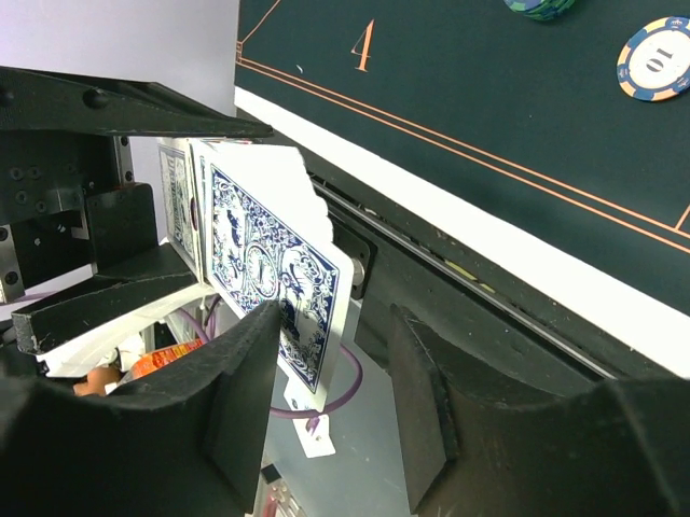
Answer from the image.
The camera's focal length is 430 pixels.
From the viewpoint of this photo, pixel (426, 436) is 3.2 in away.
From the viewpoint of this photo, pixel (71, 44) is 20.2 in away.
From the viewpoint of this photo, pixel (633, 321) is 10.1 in away.
